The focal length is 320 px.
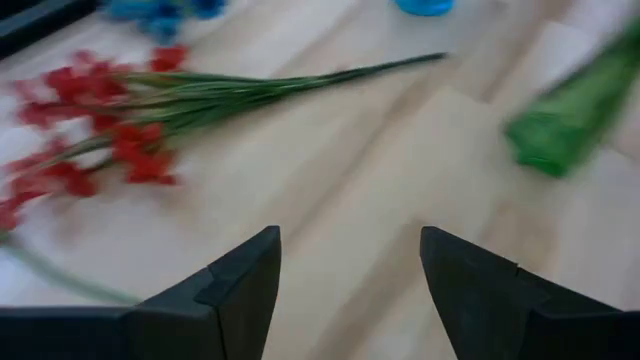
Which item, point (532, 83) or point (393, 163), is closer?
point (393, 163)

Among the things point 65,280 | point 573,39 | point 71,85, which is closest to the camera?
point 65,280

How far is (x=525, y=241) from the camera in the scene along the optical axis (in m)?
0.212

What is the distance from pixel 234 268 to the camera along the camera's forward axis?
0.074 m

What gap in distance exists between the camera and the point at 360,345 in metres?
0.183

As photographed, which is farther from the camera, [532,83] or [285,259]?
[532,83]

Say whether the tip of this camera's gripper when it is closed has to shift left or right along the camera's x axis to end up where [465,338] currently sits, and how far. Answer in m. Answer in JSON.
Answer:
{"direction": "right", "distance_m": 0.025}

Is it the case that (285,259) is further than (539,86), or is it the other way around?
(539,86)

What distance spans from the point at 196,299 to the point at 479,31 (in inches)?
14.47

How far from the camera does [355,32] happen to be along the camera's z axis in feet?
1.077

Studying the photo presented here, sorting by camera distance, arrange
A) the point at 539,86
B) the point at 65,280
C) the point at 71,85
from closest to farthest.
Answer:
the point at 65,280, the point at 71,85, the point at 539,86

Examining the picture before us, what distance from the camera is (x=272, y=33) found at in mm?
331

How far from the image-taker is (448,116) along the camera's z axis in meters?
0.269

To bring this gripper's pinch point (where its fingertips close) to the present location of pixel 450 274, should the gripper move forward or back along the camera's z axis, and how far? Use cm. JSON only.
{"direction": "back", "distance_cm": 2.4}

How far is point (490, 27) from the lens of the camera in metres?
0.329

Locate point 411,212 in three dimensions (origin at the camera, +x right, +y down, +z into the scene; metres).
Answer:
(0.061, 0.021, 0.225)

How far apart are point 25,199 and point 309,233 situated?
0.191m

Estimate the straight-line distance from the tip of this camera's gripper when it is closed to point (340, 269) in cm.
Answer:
10.3

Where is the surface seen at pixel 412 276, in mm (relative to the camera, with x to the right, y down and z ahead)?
(56, 59, 202)

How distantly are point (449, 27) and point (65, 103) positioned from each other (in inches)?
13.64

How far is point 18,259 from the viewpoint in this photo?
0.701 feet

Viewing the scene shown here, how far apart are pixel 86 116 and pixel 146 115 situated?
0.041 meters

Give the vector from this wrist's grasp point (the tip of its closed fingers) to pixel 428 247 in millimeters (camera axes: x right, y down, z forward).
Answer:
(22, 1, -11)

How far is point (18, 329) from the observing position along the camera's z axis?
0.117ft

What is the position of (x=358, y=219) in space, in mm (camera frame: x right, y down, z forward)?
(24, 25, 223)

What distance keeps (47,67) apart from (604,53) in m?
0.448

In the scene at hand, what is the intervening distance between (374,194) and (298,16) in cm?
22.6
